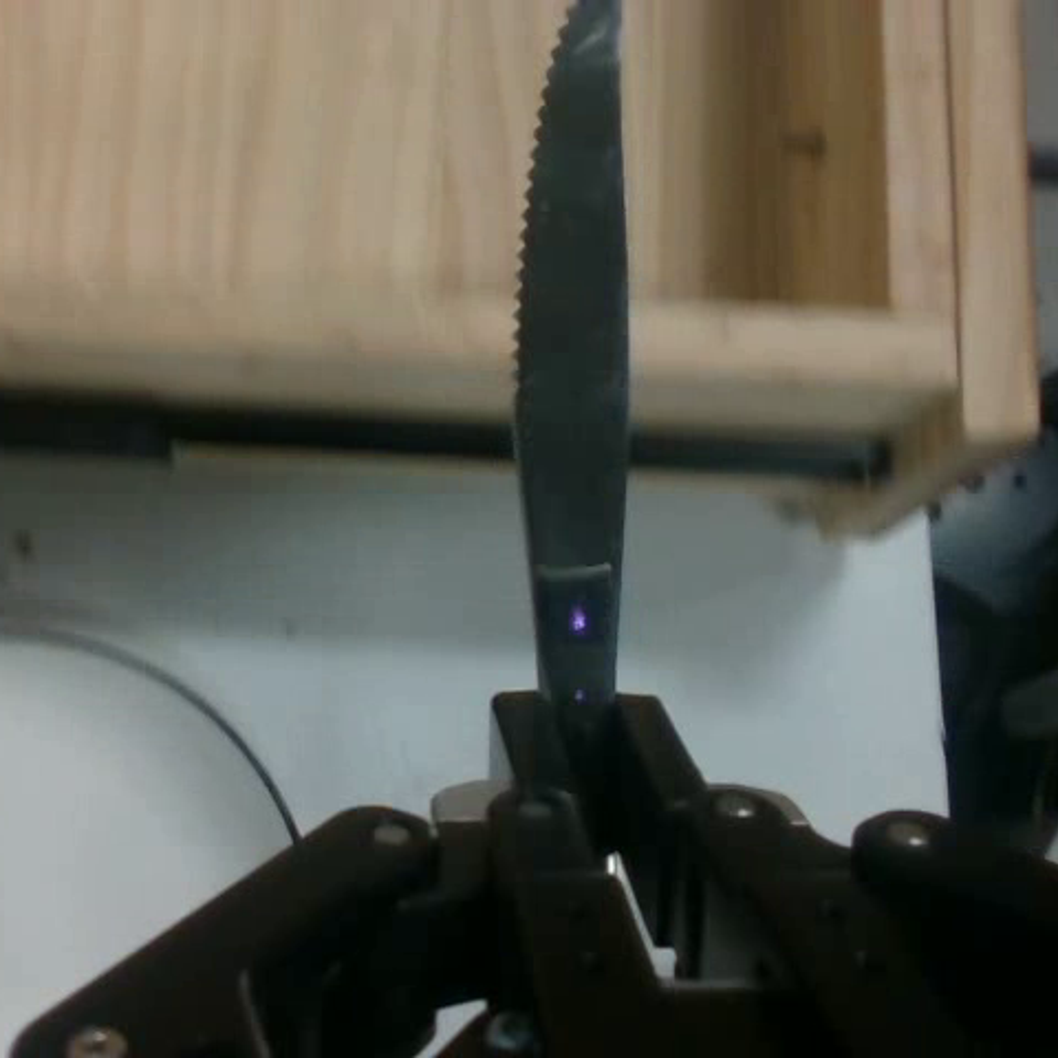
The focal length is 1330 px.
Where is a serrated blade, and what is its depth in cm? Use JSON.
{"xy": [569, 406], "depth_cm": 17.4}
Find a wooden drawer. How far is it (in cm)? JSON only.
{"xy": [177, 203], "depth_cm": 40.9}
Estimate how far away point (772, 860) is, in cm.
12.6
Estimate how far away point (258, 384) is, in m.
0.33
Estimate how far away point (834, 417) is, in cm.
32.2
